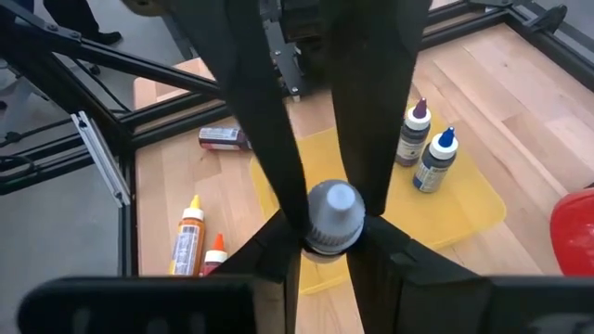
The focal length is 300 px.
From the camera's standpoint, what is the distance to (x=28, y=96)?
2.02m

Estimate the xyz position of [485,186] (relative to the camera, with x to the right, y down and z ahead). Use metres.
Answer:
(0.253, 0.029, 0.399)

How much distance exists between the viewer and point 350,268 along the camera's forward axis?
9.8cm

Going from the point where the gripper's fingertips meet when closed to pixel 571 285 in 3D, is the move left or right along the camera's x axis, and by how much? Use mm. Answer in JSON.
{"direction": "right", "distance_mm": 21}

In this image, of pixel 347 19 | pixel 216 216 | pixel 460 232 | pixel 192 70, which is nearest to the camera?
pixel 347 19

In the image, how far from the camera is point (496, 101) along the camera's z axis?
1.537 ft

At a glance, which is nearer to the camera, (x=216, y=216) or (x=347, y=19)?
(x=347, y=19)

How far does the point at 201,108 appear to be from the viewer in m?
0.54

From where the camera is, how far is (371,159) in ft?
0.25

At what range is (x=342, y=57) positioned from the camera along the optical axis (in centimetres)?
7.2

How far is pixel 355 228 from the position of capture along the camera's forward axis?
0.08 m

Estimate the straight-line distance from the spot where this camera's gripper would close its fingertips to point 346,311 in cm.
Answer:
28.5

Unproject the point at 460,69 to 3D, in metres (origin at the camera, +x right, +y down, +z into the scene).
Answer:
(0.283, -0.166, 0.514)

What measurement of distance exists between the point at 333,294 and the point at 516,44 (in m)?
0.53

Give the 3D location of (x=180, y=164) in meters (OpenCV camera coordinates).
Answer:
(-0.190, -0.001, 0.496)

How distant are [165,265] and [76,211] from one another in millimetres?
1390

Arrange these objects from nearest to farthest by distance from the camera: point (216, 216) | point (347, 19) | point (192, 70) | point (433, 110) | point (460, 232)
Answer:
1. point (347, 19)
2. point (460, 232)
3. point (216, 216)
4. point (433, 110)
5. point (192, 70)

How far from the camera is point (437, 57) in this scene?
21.05 inches

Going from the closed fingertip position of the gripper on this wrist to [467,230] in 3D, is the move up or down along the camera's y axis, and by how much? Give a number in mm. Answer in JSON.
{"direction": "down", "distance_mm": 63}

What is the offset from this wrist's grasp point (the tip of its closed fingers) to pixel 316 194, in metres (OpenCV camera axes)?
(-0.005, -0.011, -0.031)

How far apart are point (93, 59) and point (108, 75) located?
199.8cm

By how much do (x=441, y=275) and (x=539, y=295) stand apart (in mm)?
24

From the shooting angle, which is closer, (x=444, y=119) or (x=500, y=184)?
(x=500, y=184)

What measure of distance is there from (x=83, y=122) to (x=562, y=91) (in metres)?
0.73

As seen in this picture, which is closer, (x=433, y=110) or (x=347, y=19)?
(x=347, y=19)

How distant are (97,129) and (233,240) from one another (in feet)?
0.90

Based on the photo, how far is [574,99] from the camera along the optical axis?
448 mm
